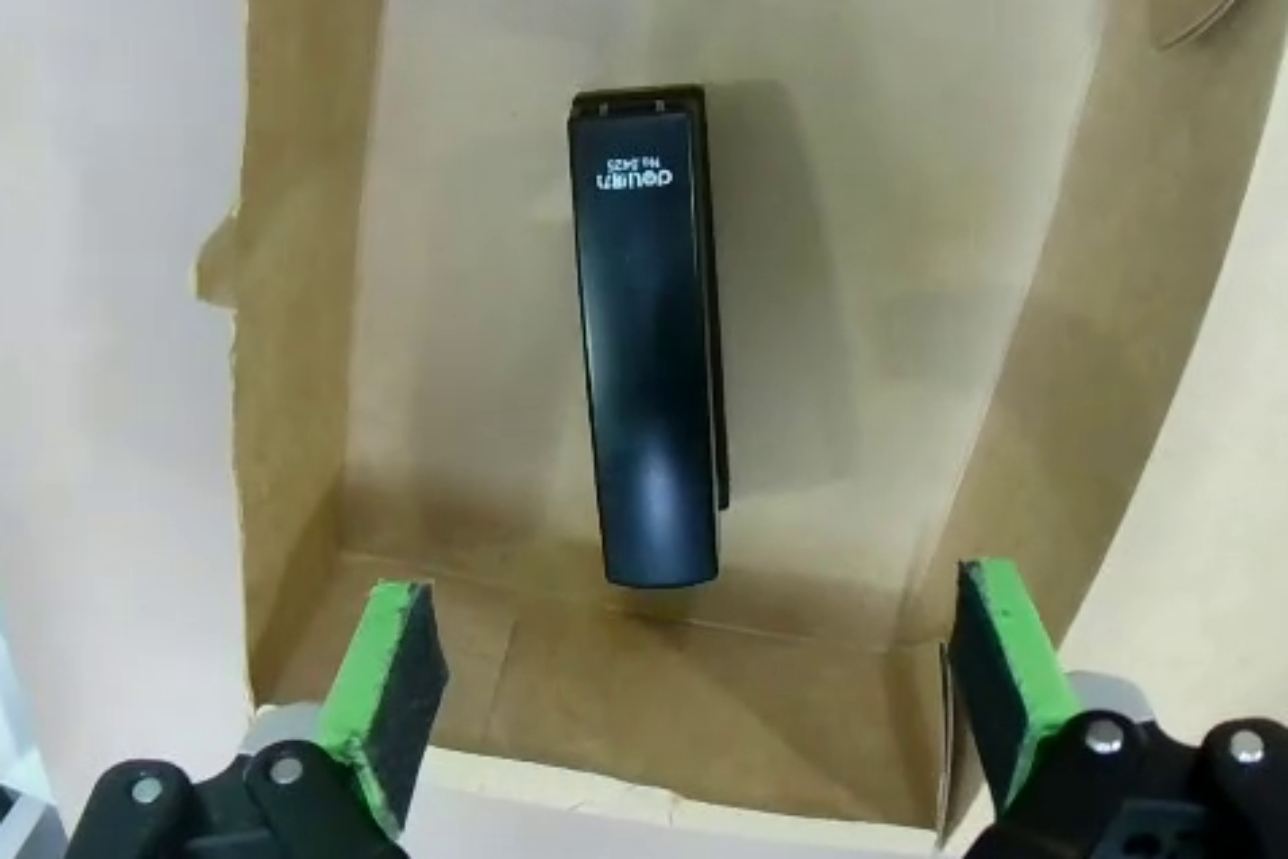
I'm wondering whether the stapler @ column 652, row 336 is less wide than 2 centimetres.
No
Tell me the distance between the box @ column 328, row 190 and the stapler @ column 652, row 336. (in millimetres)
Around 85 millimetres
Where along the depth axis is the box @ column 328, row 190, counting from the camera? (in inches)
Around 8.8 inches
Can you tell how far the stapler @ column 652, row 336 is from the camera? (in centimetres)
Around 21.7 centimetres
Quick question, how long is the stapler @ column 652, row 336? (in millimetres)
Around 119 millimetres
